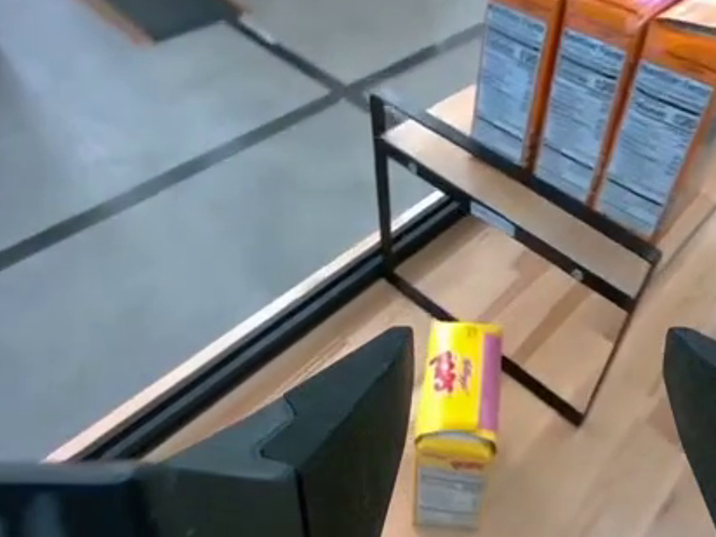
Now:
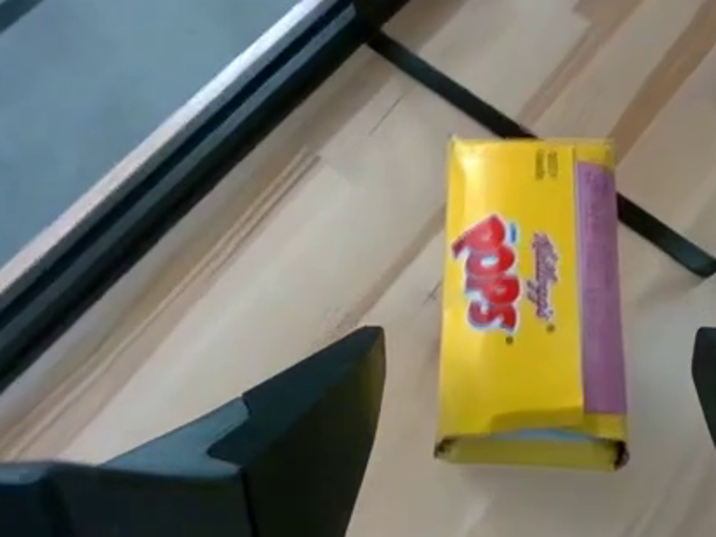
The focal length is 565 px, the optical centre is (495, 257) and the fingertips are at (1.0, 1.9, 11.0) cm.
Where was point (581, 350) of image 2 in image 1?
[479, 402]
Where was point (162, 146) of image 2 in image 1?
[262, 323]
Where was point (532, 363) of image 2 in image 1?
[457, 406]
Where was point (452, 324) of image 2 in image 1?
[426, 390]
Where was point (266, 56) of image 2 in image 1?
[329, 279]
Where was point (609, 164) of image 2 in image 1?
[500, 335]
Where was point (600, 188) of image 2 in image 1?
[495, 343]
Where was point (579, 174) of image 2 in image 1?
[485, 337]
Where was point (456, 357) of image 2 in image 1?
[427, 402]
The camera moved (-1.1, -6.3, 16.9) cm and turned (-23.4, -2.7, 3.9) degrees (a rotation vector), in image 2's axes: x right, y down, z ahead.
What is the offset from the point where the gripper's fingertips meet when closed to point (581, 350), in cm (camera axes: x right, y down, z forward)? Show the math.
Match in image 1: (479, 402)
Lens distortion: small
With the camera's turn undone = (479, 402) rotated by (23.4, 2.7, -3.9) degrees = (508, 167)
Shift in y = 167 - 350 = -183 px
Pixels from centre = 167 - 257 = -90 px
Depth = (focal length * move down - pixels from centre * move ahead) / shift = (565 * (-6.3) - (-90) * 16.9) / (-183) = (-3559.5 - (-1521)) / (-183) = -2038.5 / (-183) = 11.1 cm
Right of the camera = (x - centre x) * depth / focal length = (581 - 495) * 11.1 / 565 = 1.7 cm
Down from the camera = (y - centre y) * depth / focal length = (350 - 257) * 11.1 / 565 = 1.8 cm
Offset = (right, down, depth) - fingertips = (1.7, 1.8, 11.1) - (1.0, 1.9, 11.0) = (0.7, -0.1, 0.1) cm
Is that point where the fingertips would close? yes
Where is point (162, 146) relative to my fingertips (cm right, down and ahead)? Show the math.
Match in image 1: (262, 323)
Lens distortion: small
With the camera's turn undone = (262, 323) rotated by (23.4, 2.7, -3.9) degrees = (283, 104)
Shift in x = 283 - 162 = 121 px
Pixels from centre = 283 - 495 = -212 px
Depth = (focal length * move right - pixels from centre * move ahead) / shift = (565 * (-1.1) - (-212) * 16.9) / 121 = (-621.5 - (-3582.8)) / 121 = 2961.3 / 121 = 24.5 cm
Right of the camera ~ -14.6 cm
Down from the camera ~ -4.8 cm
Offset = (right, down, depth) - fingertips = (-14.6, -4.8, 24.5) - (1.0, 1.9, 11.0) = (-15.6, -6.7, 13.5) cm
Is that point where the fingertips would close? no
